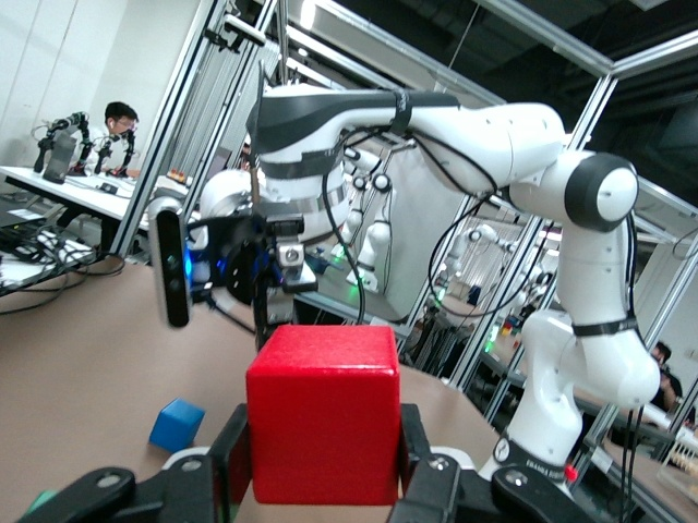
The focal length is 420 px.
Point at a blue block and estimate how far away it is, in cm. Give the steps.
Location: (178, 422)
Opposite edges: (158, 417), (195, 434)
Size in the image = √((195 − 158)² + (434 − 417)²) = 41 px
Real size ≈ 5.5 cm
Depth = focal length × real size / size in the image = 420 × 5.5 / 41 = 56.3 cm
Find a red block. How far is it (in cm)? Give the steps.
Location: (323, 381)
Opposite edges: (249, 415), (399, 415)
Size in the image = 399 − 249 = 150 px
Real size ≈ 5.0 cm
Depth = focal length × real size / size in the image = 420 × 5.0 / 150 = 14.0 cm
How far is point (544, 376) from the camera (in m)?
0.80
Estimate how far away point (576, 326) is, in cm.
70.8
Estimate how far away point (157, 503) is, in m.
0.10
